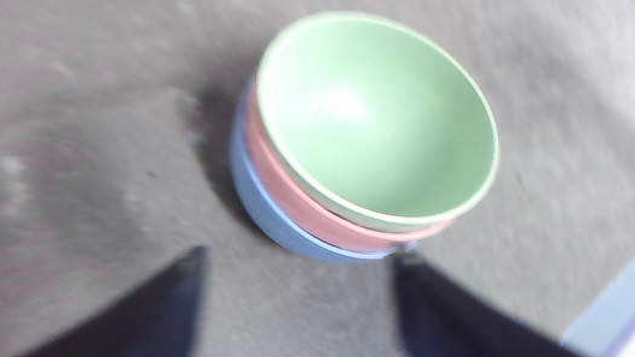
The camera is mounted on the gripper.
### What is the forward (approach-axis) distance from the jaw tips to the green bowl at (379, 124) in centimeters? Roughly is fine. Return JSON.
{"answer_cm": 28}

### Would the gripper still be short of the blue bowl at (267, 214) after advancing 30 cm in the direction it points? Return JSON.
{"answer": false}

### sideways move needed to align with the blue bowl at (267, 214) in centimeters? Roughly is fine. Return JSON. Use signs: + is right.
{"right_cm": -2}

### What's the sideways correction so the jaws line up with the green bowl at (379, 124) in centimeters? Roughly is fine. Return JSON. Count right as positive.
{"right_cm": 6}

